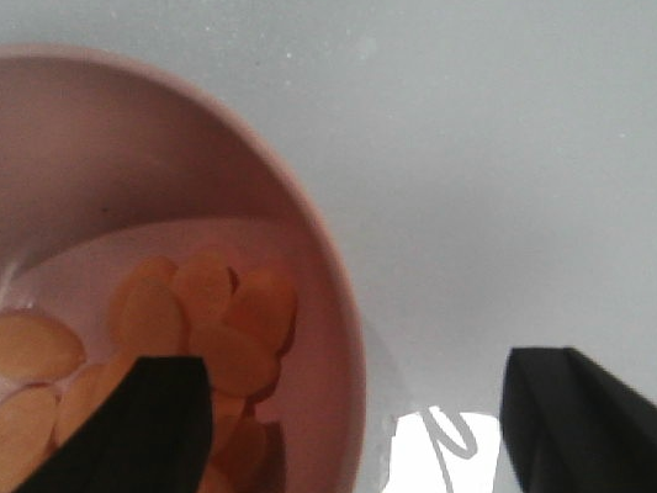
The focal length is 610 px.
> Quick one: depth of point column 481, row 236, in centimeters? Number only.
18.8
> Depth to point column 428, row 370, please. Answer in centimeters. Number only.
18.7
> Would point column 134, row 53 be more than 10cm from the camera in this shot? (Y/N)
Y
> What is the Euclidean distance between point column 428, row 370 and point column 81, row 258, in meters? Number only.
0.109
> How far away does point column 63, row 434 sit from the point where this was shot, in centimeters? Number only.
16.5
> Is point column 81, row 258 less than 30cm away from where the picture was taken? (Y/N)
Y
